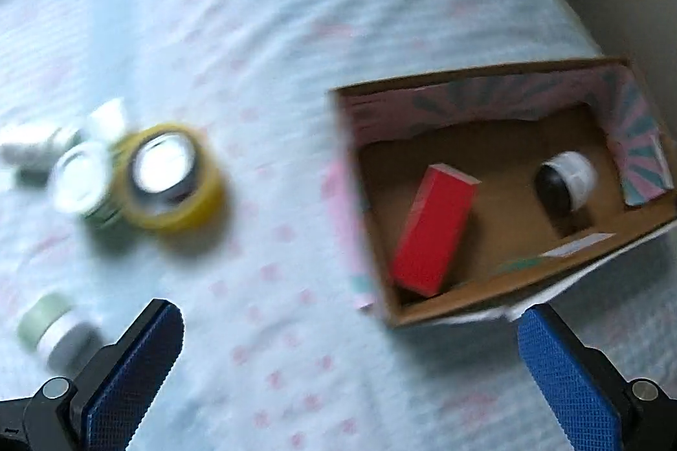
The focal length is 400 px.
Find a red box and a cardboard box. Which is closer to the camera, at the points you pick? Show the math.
Red box: pixel (433, 231), depth ≈ 31.6 cm
Cardboard box: pixel (494, 123), depth ≈ 39.0 cm
Comparison: 31.6 < 39.0
Answer: red box
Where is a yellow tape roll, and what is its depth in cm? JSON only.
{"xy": [202, 202], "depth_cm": 32.4}
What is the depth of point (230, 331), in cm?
32.3
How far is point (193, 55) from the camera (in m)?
0.394
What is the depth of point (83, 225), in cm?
33.4
